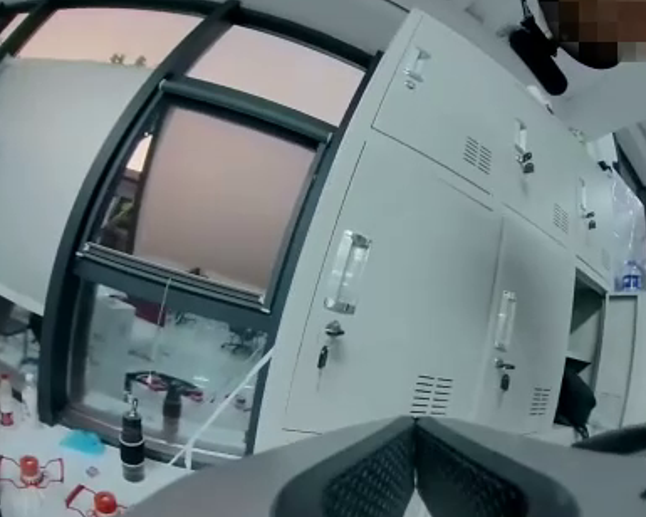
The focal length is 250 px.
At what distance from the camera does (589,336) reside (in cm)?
47.7

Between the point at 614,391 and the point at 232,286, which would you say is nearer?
the point at 614,391

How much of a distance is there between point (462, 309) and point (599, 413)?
0.627 metres

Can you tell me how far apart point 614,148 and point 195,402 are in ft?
13.162

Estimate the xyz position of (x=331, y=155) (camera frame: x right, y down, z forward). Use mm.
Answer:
(22, -453, 1113)

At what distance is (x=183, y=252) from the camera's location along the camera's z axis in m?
1.052

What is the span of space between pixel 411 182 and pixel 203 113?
118.4cm

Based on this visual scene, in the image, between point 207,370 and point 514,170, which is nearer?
point 514,170

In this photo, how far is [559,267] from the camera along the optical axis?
1.338 feet

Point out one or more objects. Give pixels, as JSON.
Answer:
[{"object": "dark bottle", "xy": [131, 443]}, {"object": "dark-framed window", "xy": [203, 195]}]

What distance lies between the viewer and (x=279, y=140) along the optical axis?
1.186m

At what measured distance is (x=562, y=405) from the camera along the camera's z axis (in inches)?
15.47

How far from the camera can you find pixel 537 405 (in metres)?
0.336

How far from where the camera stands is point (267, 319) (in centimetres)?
97.3

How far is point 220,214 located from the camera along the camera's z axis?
1.095 m

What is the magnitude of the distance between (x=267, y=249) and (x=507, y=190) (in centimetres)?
90.6

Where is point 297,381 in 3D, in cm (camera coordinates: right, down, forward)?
(-3.7, 15.0, 29.9)

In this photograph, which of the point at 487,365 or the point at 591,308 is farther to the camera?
the point at 591,308
